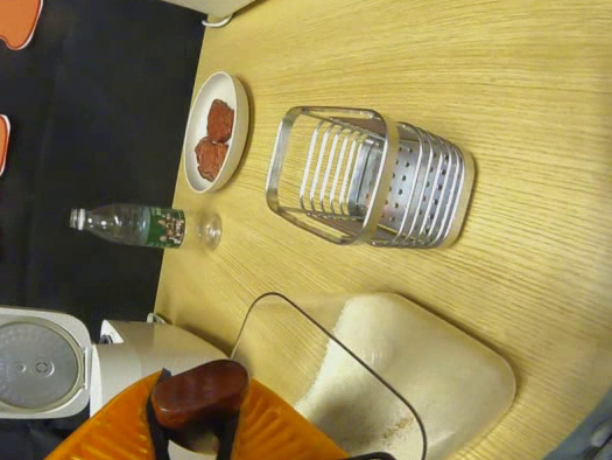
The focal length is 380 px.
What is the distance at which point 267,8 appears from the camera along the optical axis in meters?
0.445

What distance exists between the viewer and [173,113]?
2.397 ft

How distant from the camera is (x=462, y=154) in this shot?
0.221 meters

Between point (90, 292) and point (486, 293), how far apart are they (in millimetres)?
821

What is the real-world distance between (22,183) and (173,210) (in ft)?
1.309

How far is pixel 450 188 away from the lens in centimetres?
21.9

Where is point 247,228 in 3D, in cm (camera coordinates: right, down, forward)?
(-7.7, -0.3, 49.4)

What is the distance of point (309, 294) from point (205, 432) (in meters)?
0.273

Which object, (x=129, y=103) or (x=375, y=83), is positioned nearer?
(x=375, y=83)

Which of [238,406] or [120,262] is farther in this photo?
[120,262]

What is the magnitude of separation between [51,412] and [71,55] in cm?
78.0

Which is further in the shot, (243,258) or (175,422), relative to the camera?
(243,258)

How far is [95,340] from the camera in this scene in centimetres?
79.9

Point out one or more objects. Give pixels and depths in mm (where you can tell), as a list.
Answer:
- small plastic bottle (128, 225): 452 mm
- open rice cooker (91, 359)
- dark wooden spoon (198, 394): 103 mm
- metal chopstick holder (371, 178)

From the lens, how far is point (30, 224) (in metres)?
0.624

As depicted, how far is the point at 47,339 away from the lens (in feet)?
1.523

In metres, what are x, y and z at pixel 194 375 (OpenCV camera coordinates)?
(-0.034, 0.056, 0.112)

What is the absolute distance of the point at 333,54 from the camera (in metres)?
0.347
